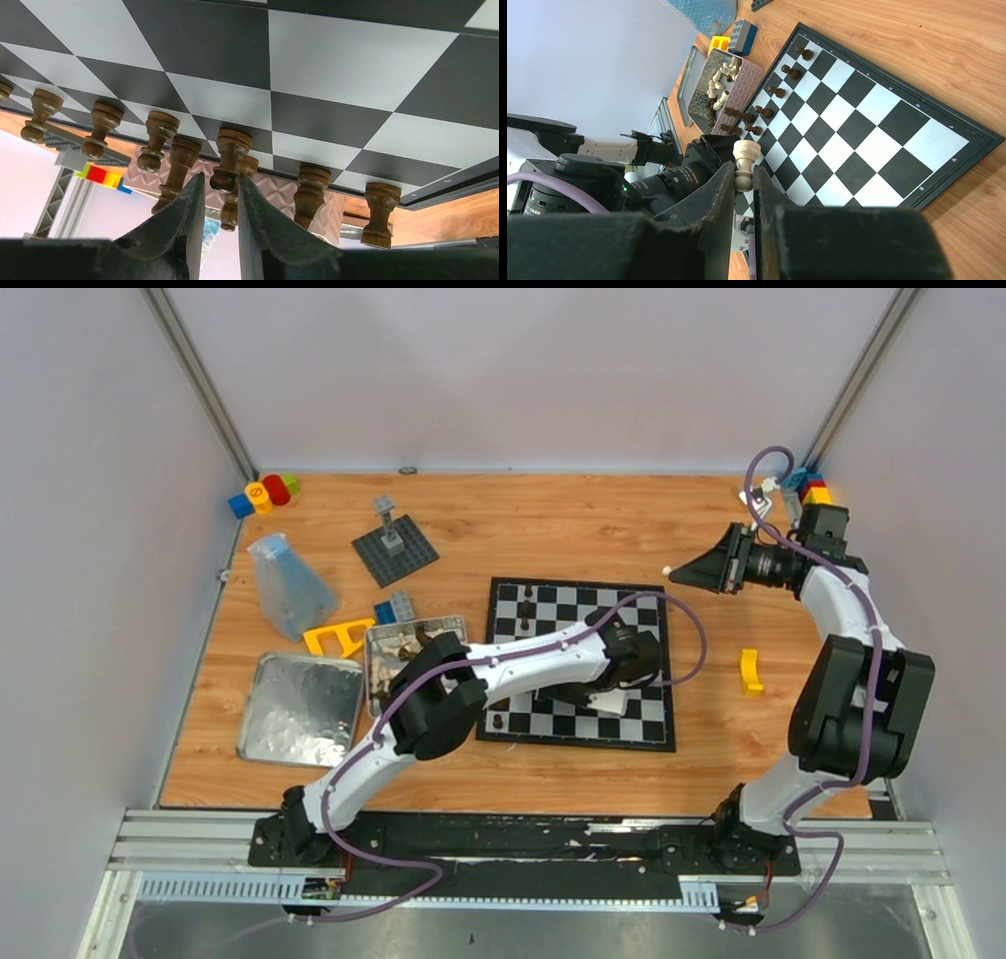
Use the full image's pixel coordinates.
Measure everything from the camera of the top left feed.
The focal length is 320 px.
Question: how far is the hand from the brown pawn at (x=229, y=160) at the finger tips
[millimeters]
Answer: 10 mm

